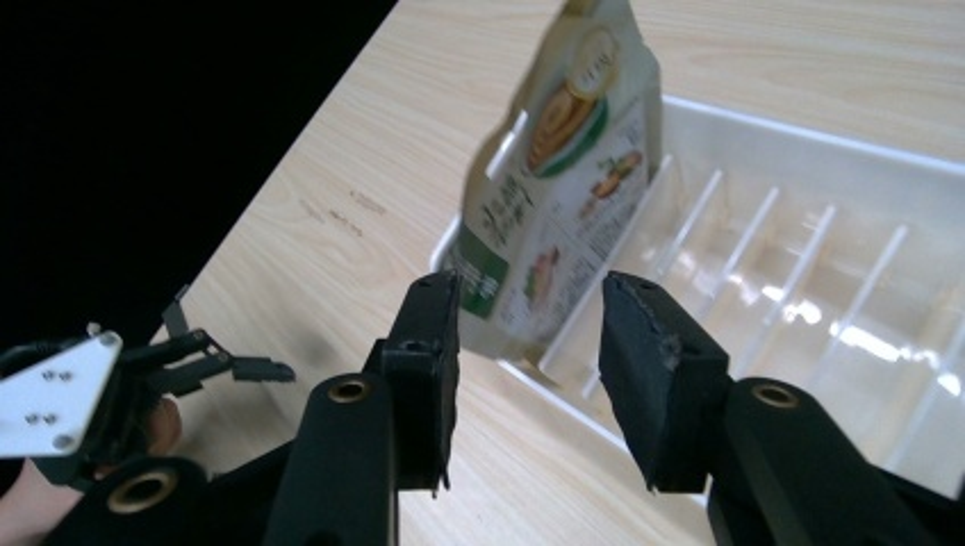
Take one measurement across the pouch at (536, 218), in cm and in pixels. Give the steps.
True size: about 12.5 cm
Opposite edges: (467, 345), (639, 34)
Size in the image = sqrt((639 - 467)^2 + (345 - 34)^2) = 355 px
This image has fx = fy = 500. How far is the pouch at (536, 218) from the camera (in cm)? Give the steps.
Distance from the camera = focal length * true size / size in the image = 500 * 12.5 / 355 = 17.6 cm
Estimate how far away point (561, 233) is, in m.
0.199
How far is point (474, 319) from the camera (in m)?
0.179
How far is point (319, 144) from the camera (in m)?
0.473
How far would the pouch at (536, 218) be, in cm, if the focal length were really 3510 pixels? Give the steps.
Distance from the camera = focal length * true size / size in the image = 3510 * 12.5 / 355 = 123.6 cm
